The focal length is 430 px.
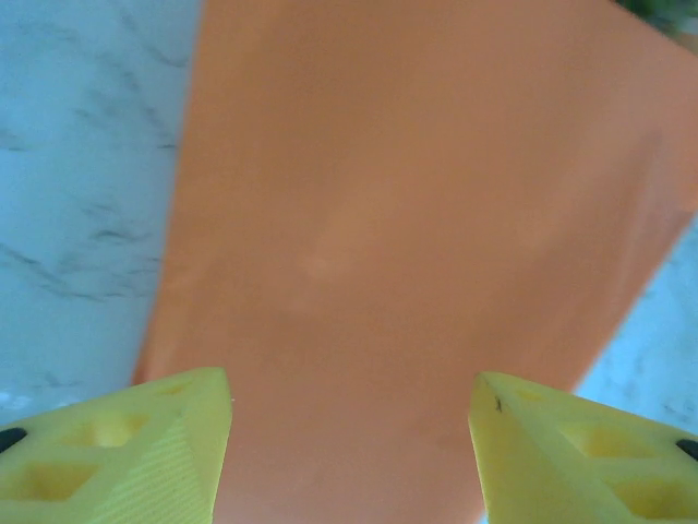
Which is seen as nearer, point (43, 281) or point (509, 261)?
point (43, 281)

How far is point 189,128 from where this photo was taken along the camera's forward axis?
16.3cm

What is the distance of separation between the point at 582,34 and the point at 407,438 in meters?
0.228

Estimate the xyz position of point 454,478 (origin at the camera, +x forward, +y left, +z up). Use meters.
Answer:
(0.254, -0.064, -0.131)

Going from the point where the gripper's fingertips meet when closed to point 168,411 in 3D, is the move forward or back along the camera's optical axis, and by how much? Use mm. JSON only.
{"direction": "back", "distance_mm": 24}

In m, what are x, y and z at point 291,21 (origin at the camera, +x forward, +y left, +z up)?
(0.168, 0.022, 0.095)

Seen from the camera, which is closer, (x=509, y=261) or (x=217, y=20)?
(x=217, y=20)

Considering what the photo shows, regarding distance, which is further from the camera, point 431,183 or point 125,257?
point 431,183

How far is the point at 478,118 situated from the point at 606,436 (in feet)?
0.561

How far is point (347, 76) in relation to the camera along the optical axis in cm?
18.1

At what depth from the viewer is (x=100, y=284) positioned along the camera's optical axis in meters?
0.163

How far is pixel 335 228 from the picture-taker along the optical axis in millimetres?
193

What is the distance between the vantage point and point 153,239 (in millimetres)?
166

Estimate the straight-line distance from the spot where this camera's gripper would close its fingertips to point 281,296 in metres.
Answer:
0.101

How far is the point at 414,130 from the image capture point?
197 millimetres

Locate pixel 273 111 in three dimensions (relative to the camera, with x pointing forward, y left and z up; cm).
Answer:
(17.3, 3.0, 6.0)

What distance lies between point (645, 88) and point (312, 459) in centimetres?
25.9

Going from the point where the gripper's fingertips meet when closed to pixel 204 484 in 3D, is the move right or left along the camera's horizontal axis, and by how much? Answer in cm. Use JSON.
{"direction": "left", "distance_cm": 2.8}

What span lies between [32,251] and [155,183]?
49 millimetres

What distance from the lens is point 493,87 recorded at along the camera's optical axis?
0.681ft

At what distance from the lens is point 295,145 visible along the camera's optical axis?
17.9cm

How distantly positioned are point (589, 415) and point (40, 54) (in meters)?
0.186

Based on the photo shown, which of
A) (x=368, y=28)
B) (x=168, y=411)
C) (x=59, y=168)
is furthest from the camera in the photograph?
(x=368, y=28)

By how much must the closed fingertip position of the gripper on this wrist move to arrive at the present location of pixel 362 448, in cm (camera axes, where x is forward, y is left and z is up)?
(13.0, -0.7, -7.0)

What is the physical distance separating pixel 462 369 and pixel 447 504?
8.9 centimetres

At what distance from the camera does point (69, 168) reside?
15.1 centimetres

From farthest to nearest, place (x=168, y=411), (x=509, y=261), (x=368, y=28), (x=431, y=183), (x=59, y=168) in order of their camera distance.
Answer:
(x=509, y=261) > (x=431, y=183) > (x=368, y=28) > (x=59, y=168) > (x=168, y=411)
